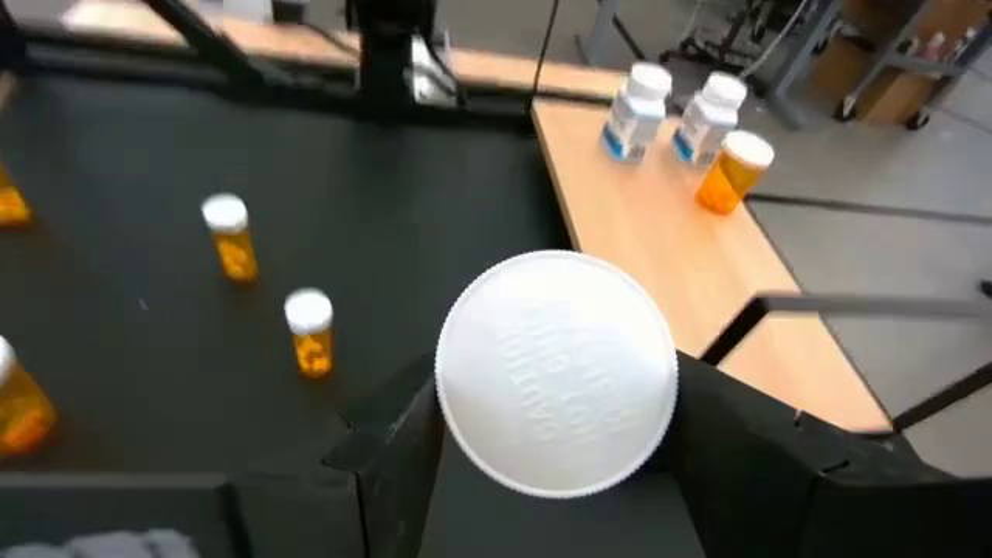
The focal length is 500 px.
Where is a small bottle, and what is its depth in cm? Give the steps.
Position in the image: (225, 211)
Opposite edges: (219, 195), (247, 280)
Apparent size = √((247 - 219)² + (280 - 195)²) = 89 px
True size ≈ 6.6 cm
Depth = focal length × true size / apparent size = 500 × 6.6 / 89 = 37.1 cm
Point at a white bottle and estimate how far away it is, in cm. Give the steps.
Position in the image: (639, 101)
Opposite edges: (618, 160), (656, 65)
Apparent size = √((656 - 618)² + (160 - 65)²) = 102 px
True size ≈ 9.4 cm
Depth = focal length × true size / apparent size = 500 × 9.4 / 102 = 46.1 cm
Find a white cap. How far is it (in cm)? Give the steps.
Position in the image: (555, 365)
Opposite edges: (556, 251), (556, 496)
Apparent size = 496 - 251 = 245 px
True size ≈ 4.6 cm
Depth = focal length × true size / apparent size = 500 × 4.6 / 245 = 9.4 cm
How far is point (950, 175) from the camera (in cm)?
277.9
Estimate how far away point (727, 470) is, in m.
0.076
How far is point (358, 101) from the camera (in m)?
0.542
